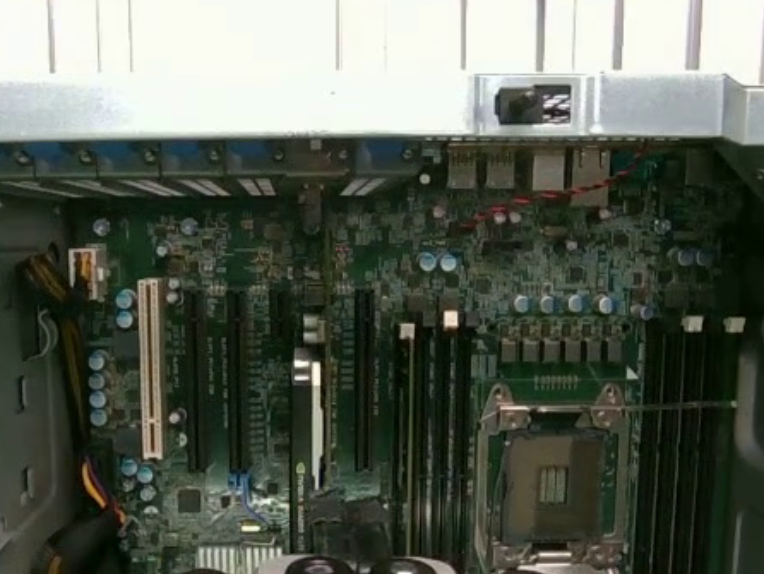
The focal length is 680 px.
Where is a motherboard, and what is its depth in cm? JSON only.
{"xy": [463, 362], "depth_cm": 32.8}
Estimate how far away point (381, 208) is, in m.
0.323
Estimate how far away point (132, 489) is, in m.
0.333
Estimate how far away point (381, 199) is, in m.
0.323
